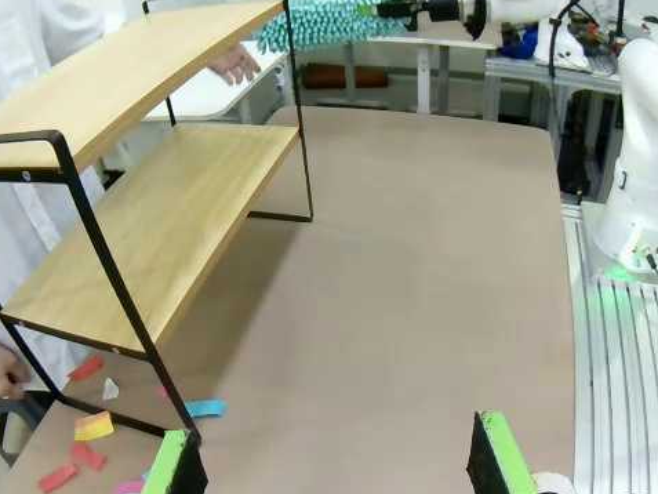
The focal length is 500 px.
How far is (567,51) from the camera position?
64.51 inches

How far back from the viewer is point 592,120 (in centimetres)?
217.0

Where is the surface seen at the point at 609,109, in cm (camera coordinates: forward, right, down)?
(206.9, 133.0, -66.9)

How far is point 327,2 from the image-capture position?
82.2 centimetres

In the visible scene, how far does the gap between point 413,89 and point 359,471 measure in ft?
9.977

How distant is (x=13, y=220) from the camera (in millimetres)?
639

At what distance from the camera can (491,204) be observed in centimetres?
77.8

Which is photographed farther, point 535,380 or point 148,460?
point 535,380

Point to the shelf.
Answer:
(131,167)

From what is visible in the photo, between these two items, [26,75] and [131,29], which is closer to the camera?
[131,29]

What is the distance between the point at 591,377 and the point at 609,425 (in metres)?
0.088

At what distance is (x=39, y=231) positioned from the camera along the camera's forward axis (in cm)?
68.5

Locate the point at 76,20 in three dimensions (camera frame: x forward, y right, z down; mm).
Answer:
(734, -430, -405)

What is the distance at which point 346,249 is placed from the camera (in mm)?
722

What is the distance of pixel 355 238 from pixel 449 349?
9.44 inches

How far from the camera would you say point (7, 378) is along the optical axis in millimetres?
630

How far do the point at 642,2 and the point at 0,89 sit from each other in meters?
2.996

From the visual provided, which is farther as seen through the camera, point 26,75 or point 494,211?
point 494,211
